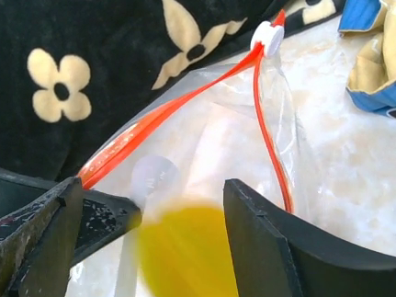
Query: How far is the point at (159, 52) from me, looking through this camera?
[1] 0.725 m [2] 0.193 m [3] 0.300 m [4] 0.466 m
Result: 4
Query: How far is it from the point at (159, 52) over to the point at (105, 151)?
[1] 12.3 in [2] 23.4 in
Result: 1
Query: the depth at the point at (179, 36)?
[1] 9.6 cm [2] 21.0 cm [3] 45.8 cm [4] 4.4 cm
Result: 3
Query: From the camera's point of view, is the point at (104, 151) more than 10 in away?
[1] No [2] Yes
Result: 1
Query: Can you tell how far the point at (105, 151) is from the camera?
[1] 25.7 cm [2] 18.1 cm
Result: 2
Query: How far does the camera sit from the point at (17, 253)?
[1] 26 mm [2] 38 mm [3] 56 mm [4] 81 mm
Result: 4
